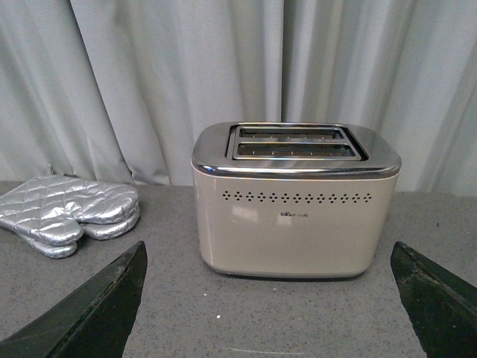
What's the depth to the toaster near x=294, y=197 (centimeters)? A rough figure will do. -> About 34 centimeters.
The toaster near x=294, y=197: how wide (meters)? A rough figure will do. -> About 0.23 meters.
